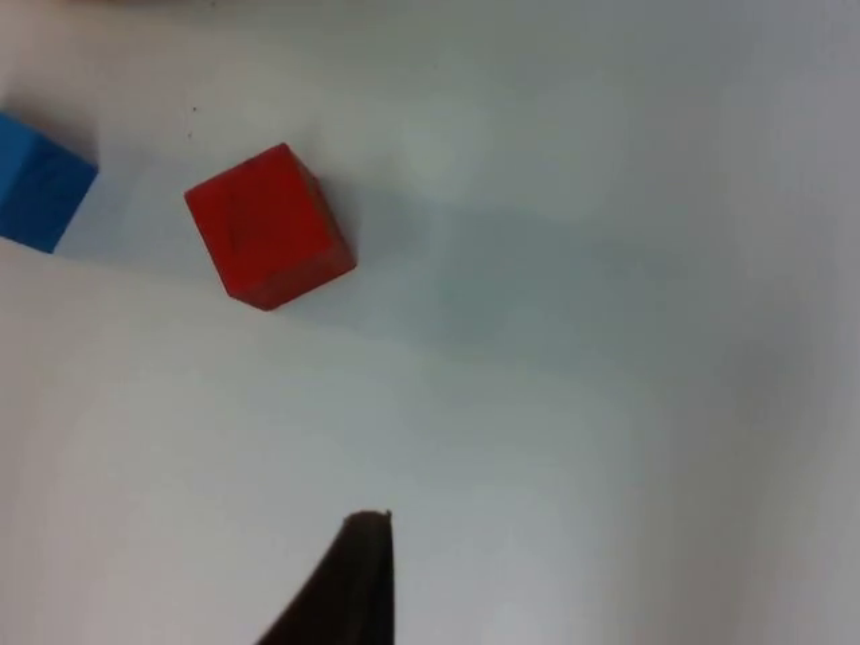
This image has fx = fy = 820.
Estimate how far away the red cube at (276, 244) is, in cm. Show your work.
Actual size ≈ 6.4 cm
Edge pixels: (237, 165), (301, 294)
Size in the image = √((301 - 237)² + (294 - 165)²) = 144 px
Distance = focal length × actual size / size in the image = 820 × 6.4 / 144 = 36.4 cm
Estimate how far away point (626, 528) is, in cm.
35.3
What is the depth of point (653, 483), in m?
0.354
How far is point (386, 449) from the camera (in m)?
0.371
